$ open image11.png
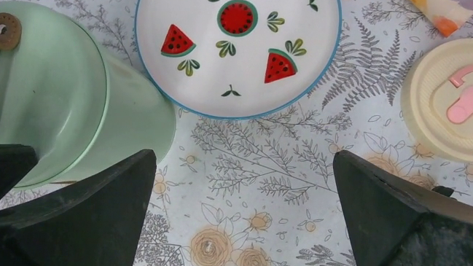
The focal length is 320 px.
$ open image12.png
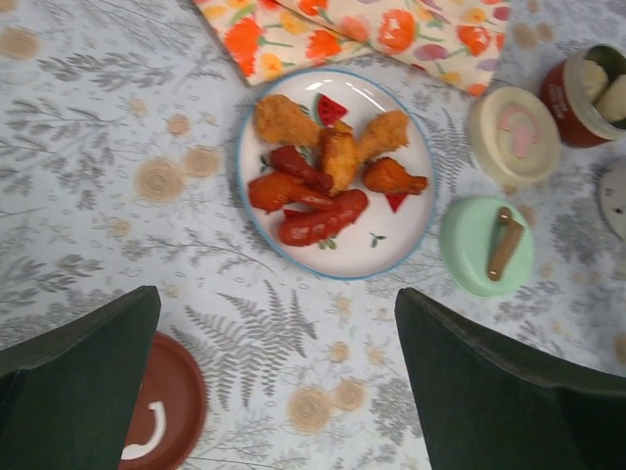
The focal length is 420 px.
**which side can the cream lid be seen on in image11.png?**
right

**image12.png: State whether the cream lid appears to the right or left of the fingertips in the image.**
right

